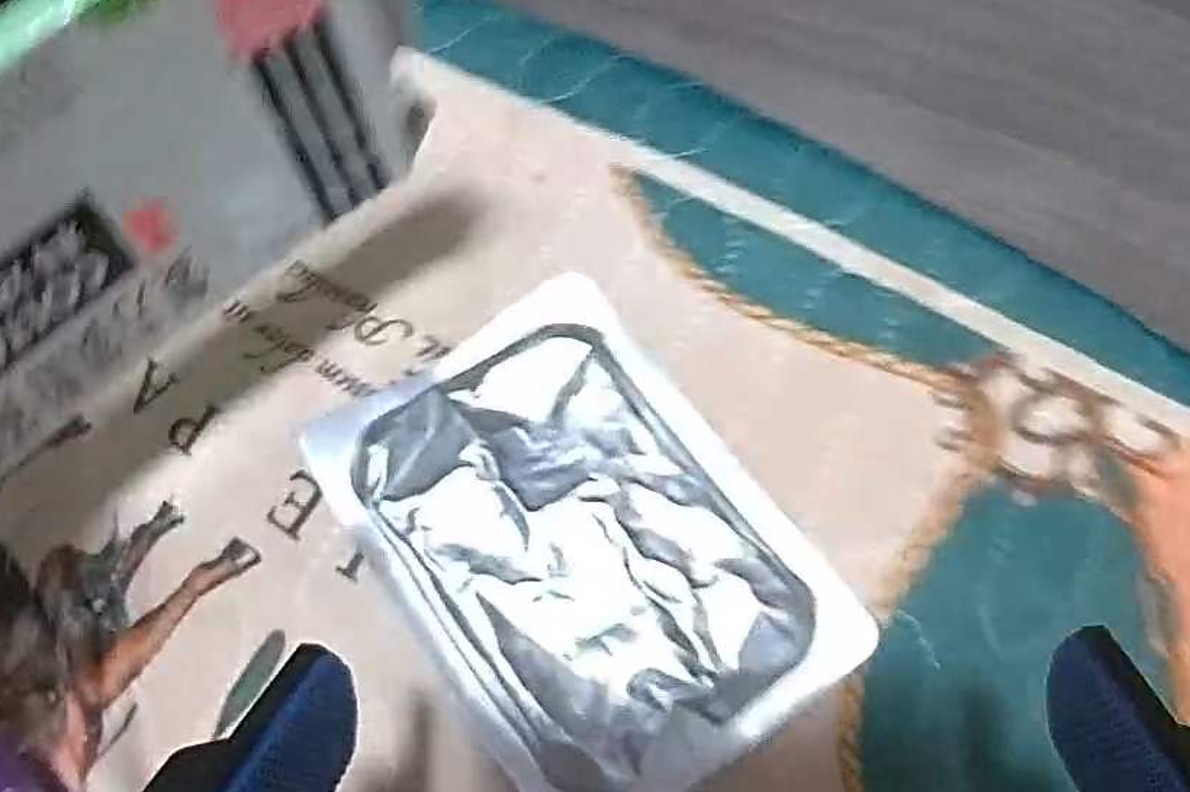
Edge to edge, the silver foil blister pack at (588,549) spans 2.7 in.
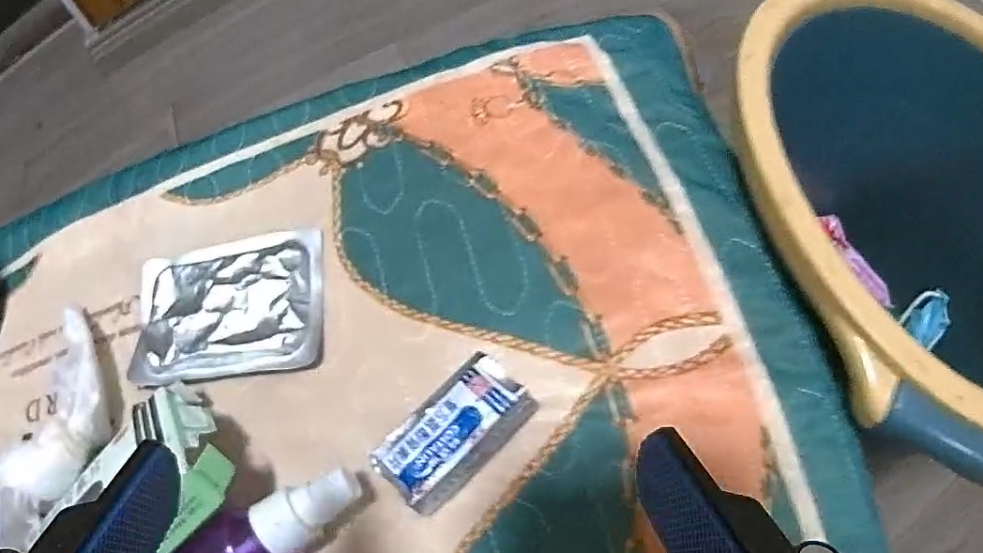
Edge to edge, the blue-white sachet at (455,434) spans 1.2 in.
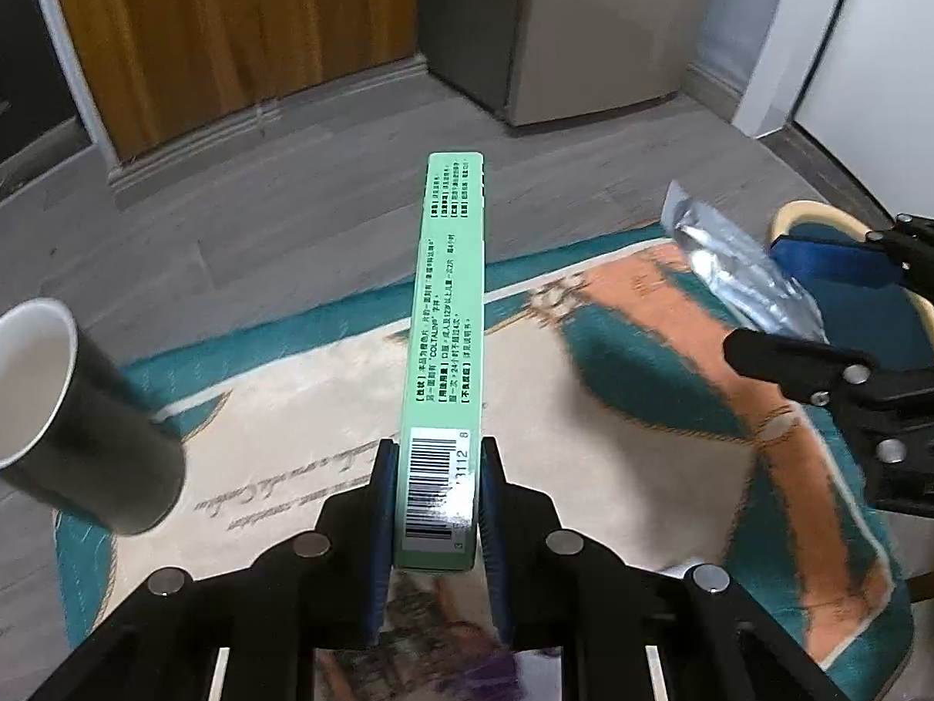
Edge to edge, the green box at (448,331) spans 0.8 in.
